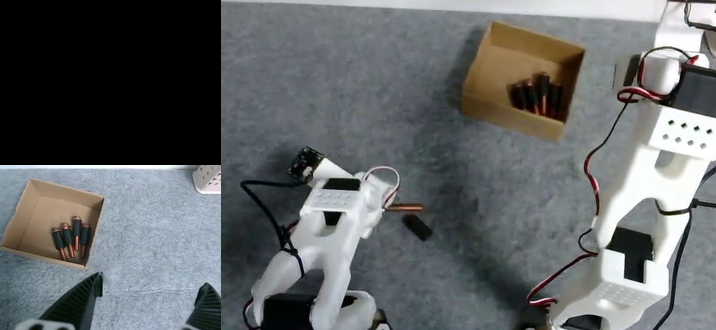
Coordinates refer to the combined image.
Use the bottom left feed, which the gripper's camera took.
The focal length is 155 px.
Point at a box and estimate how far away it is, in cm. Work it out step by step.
Position in the image: (20, 216)
Opposite edges: (43, 259), (61, 185)
Apparent size = √((61 − 43)² + (259 − 185)²) = 76 px
Physical size ≈ 15.3 cm
Depth = focal length × physical size ÷ apparent size = 155 × 15.3 ÷ 76 = 31.2 cm
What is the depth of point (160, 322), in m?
0.305
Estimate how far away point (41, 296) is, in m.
0.299
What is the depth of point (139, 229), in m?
0.356
